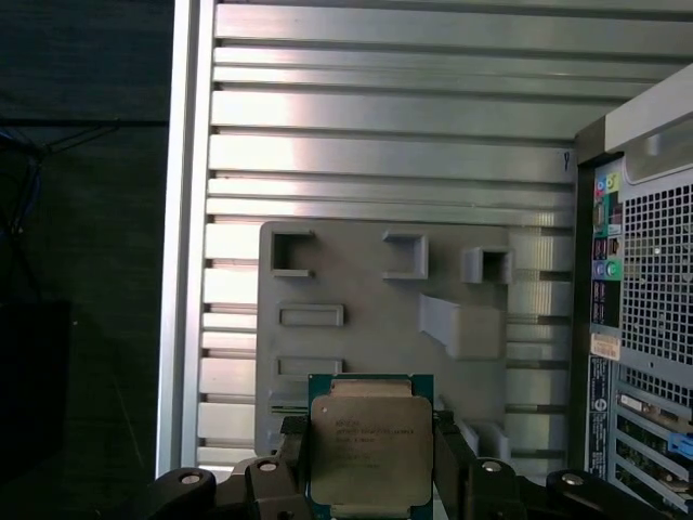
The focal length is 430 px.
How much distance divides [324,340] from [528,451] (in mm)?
208

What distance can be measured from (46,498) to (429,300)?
141.8cm

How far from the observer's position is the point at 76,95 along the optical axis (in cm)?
124.7

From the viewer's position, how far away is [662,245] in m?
0.284

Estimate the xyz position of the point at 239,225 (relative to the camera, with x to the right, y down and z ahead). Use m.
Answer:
(-0.093, -0.034, 0.384)

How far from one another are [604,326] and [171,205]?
0.381m

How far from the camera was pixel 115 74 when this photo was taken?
49.12 inches

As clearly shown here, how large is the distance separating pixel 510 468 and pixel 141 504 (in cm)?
9.0

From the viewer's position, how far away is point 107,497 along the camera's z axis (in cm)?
121.2

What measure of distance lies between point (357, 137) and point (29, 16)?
1412 millimetres

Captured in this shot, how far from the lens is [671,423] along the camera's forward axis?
11.05 inches

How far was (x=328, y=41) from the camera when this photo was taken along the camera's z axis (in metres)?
0.387

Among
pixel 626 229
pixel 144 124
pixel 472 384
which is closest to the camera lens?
pixel 626 229

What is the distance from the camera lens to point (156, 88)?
124.5 centimetres

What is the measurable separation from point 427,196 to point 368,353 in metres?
0.148

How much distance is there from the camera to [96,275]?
1230 mm

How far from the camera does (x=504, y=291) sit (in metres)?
0.377

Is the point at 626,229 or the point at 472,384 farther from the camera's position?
the point at 472,384

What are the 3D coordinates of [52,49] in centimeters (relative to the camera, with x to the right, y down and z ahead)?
(-85.8, -63.2, 124.9)

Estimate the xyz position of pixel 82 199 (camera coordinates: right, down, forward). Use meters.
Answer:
(-0.762, -0.188, 1.240)

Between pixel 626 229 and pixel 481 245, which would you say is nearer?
pixel 626 229

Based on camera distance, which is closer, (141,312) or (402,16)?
(402,16)

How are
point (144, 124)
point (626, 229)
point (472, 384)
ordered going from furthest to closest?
point (144, 124)
point (472, 384)
point (626, 229)
